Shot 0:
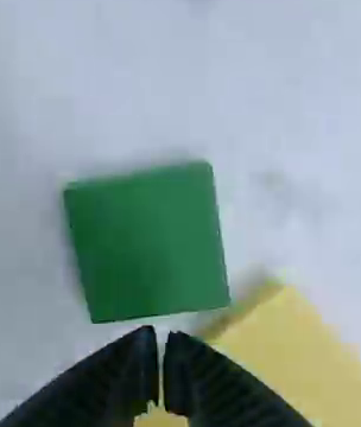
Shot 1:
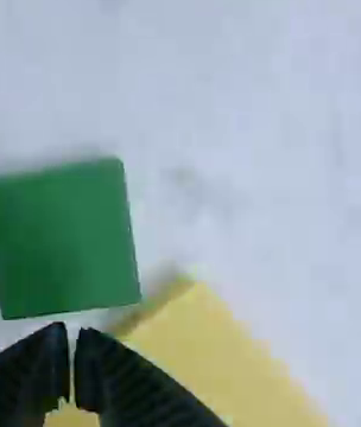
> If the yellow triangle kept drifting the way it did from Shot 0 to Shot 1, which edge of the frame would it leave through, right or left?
left
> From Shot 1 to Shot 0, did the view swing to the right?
no
